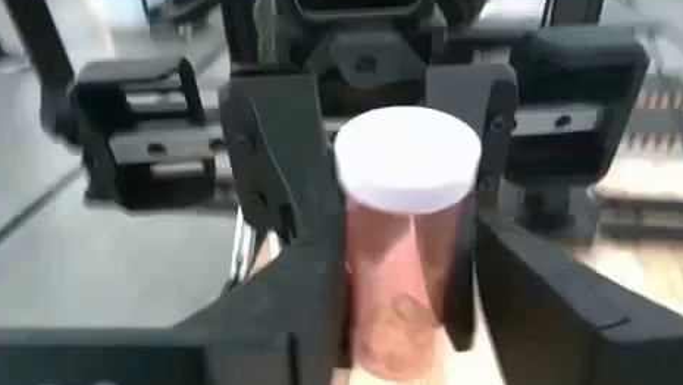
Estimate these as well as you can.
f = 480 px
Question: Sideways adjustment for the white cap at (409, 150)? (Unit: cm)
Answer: left 0.3

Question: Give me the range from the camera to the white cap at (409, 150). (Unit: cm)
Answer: 9.1

